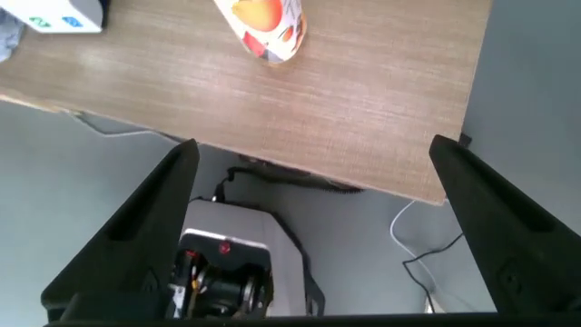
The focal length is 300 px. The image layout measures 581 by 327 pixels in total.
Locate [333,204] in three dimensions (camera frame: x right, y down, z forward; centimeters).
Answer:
(14.4, 13.8, 96.6)

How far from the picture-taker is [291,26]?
247 mm

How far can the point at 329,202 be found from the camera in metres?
0.970

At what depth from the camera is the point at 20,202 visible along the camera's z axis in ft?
3.767

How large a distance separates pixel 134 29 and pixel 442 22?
0.337 metres

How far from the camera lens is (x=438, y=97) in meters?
0.279

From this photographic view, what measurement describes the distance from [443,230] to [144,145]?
1.062 meters

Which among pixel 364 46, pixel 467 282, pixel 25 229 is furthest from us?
pixel 25 229

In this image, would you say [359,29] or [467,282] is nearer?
[359,29]

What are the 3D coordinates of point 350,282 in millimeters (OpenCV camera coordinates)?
(193, 378, 923)

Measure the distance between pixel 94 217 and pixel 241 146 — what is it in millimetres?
1051

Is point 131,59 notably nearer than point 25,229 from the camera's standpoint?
Yes

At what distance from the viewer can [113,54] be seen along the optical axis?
13.58 inches

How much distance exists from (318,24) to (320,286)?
2.714 ft

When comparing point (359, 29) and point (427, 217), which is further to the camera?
point (427, 217)

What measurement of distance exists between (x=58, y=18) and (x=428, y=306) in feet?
3.462

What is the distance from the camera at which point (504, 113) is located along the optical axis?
910 mm

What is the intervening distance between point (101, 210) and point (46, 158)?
33.7cm

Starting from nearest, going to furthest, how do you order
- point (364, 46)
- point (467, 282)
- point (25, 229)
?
point (364, 46)
point (467, 282)
point (25, 229)

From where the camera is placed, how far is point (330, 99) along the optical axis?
0.974 ft

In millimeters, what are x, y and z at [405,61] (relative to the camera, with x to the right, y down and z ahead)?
(114, -99, 289)

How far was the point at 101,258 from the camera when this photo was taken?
67 mm

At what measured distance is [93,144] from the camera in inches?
44.58
